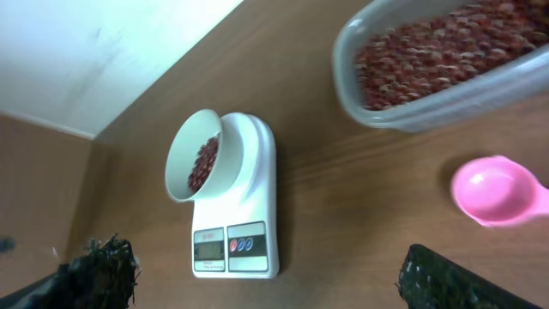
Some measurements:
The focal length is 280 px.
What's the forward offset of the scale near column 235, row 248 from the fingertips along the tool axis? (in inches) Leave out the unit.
7.6
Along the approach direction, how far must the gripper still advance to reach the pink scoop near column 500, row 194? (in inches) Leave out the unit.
3.7
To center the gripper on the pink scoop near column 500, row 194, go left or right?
right
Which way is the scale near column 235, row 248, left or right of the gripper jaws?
left
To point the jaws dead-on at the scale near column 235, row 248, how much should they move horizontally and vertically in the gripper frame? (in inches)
1.8 to the left and 7.0 down
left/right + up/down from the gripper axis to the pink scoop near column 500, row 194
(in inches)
6.3 to the right and 1.4 down
